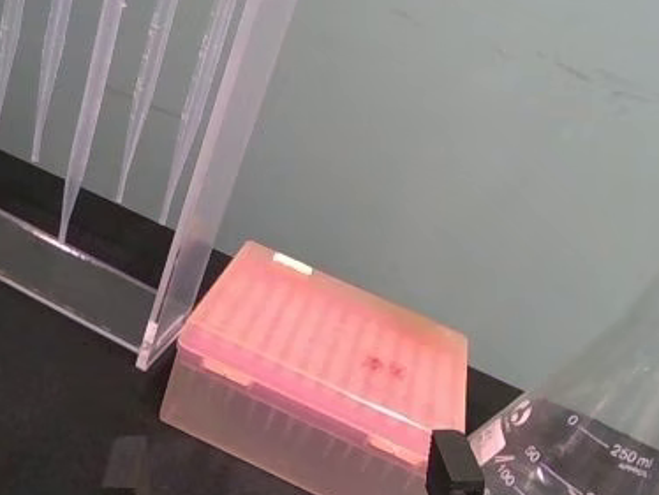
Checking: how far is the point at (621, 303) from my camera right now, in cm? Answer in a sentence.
The z-distance from the camera to the point at (621, 303) is 70.1 centimetres.
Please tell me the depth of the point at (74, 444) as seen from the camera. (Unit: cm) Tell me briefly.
The camera depth at the point at (74, 444) is 26.3 centimetres.
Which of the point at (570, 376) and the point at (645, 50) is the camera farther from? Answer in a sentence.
Of the point at (570, 376) and the point at (645, 50), the more distant from the viewpoint is the point at (645, 50).
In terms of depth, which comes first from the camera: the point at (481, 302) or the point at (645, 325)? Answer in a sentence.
In the comparison between the point at (481, 302) and the point at (645, 325), the closer to the camera is the point at (645, 325).
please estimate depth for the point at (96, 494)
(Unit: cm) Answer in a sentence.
From the viewpoint of this photo, the point at (96, 494) is 25.0 centimetres away.
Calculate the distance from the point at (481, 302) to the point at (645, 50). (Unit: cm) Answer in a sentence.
The distance separating the point at (481, 302) and the point at (645, 50) is roughly 27.3 centimetres.
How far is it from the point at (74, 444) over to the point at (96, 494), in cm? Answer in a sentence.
A straight line from the point at (74, 444) to the point at (96, 494) would be 2.3 centimetres long.
